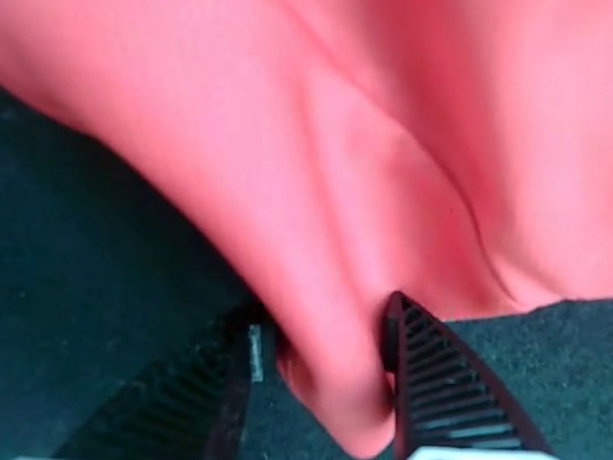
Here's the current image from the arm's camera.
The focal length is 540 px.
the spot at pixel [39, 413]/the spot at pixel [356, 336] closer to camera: The spot at pixel [356, 336]
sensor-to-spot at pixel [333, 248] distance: 11.4 centimetres
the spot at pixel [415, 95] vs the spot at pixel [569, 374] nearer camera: The spot at pixel [415, 95]
